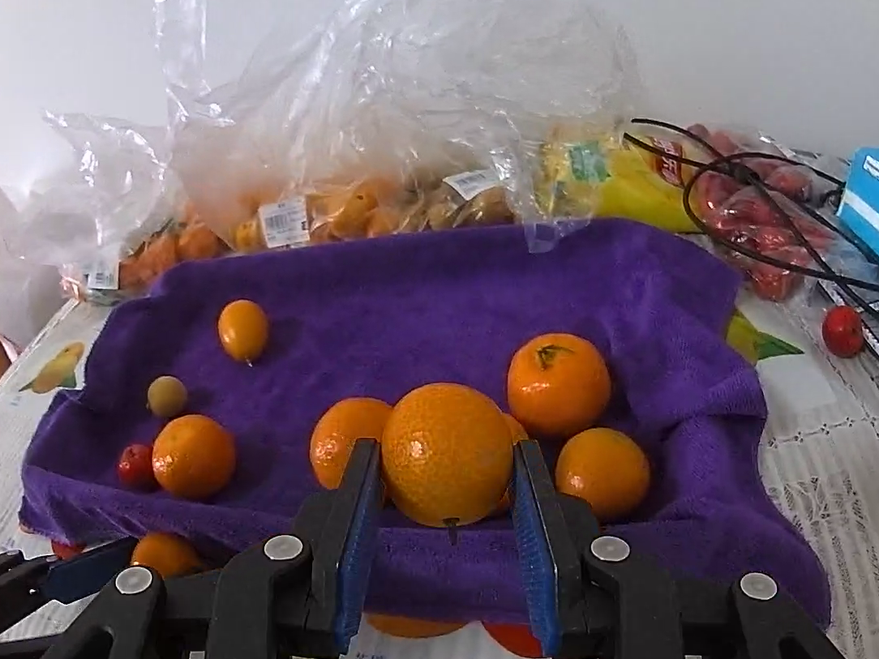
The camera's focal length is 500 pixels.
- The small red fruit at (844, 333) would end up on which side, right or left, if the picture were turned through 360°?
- Right
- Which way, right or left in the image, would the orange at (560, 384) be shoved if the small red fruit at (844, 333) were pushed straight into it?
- Left
